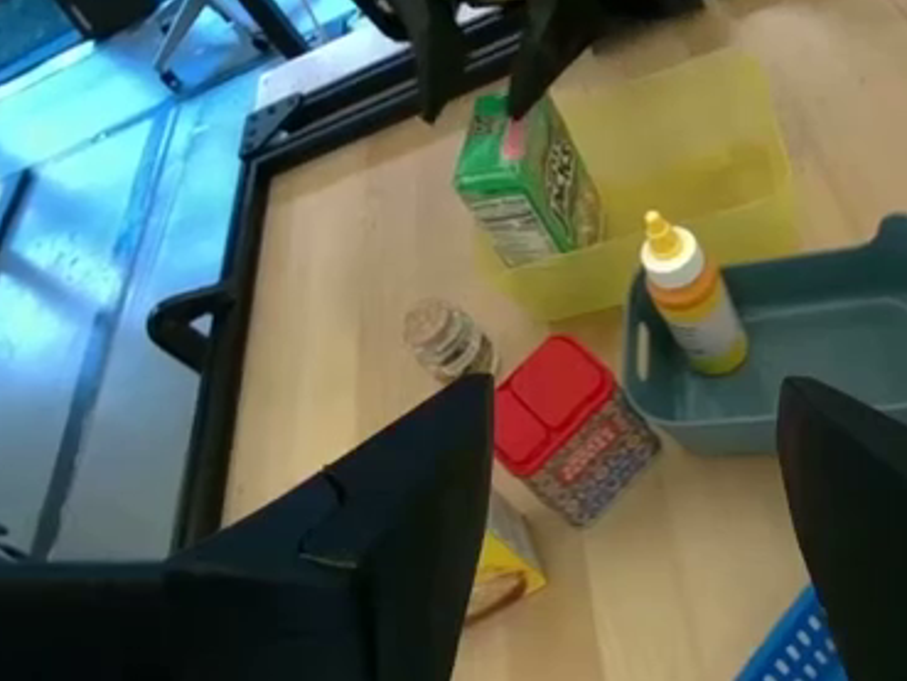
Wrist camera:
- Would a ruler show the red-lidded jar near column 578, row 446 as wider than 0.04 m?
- yes
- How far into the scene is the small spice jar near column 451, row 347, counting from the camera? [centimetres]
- 47 cm
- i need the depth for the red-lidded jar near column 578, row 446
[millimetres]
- 375 mm
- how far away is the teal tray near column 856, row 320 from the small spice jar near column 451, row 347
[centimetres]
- 23 cm
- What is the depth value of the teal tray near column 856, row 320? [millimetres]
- 421 mm
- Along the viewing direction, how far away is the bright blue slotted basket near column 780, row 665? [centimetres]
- 30 cm
